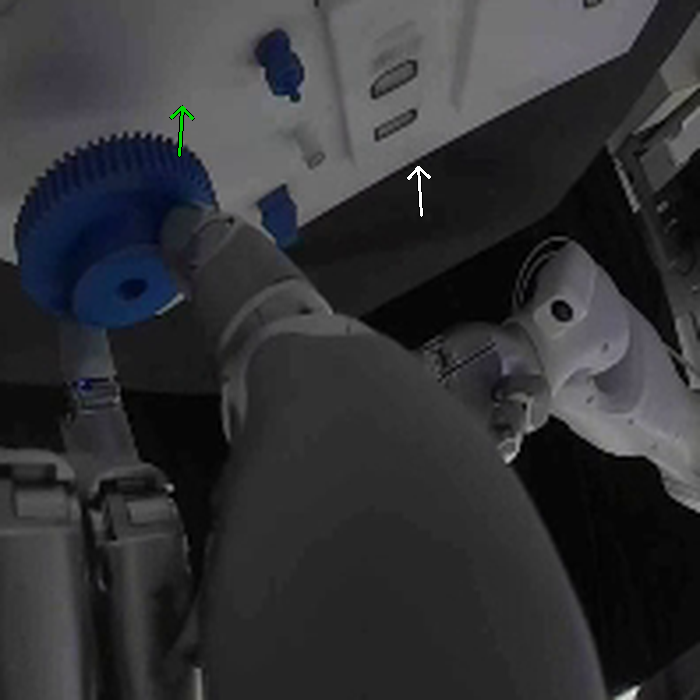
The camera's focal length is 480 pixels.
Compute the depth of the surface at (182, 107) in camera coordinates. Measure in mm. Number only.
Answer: 168
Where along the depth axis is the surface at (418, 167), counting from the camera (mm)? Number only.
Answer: 339
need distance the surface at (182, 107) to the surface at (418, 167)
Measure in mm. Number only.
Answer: 206
